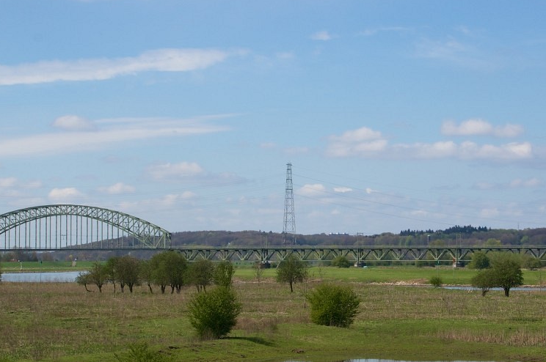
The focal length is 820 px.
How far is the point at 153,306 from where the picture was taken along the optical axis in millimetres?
70677

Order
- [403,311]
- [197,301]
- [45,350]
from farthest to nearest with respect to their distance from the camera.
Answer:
[403,311], [197,301], [45,350]

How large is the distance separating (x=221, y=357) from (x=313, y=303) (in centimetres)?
1415

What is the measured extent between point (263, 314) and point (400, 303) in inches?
701

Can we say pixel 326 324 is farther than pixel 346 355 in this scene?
Yes

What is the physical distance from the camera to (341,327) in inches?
2181

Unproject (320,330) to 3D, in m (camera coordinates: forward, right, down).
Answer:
(53.39, 3.08, 9.69)

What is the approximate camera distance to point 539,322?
56.8 m

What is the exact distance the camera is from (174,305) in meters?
71.1

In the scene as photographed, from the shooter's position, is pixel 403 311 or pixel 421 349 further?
pixel 403 311

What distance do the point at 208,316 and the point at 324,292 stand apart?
10795mm

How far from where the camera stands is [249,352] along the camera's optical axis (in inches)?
1812

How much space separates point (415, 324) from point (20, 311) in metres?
30.3

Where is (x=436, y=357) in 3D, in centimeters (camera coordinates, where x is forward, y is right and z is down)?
(4501, 899, 977)

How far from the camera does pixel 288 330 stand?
5291cm

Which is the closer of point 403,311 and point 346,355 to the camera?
point 346,355

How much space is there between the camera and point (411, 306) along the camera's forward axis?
72118mm

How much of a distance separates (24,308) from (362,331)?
29392mm

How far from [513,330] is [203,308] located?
20.1m

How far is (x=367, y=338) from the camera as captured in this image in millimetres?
51666

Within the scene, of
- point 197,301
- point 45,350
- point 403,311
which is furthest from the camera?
point 403,311

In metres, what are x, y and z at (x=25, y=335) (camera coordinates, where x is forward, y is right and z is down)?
(48.57, -14.28, 8.93)

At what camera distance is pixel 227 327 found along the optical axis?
4925 cm
